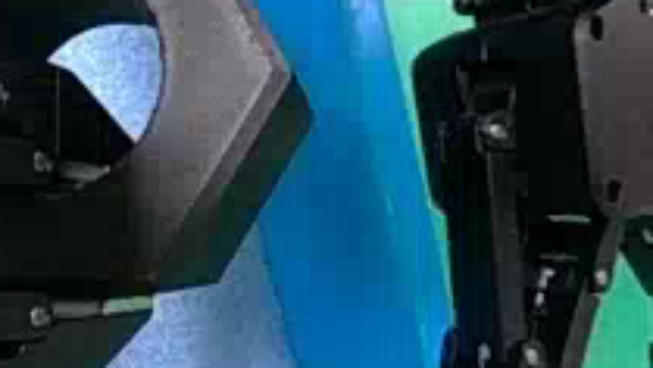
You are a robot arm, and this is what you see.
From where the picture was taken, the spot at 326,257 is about 28.4 cm away.
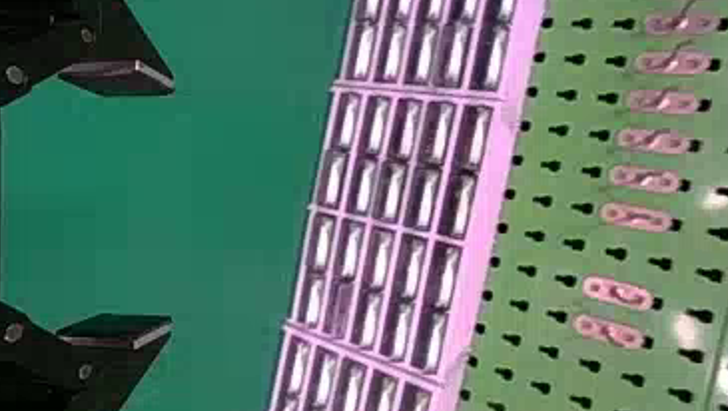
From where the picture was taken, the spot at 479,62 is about 49.9 cm away.
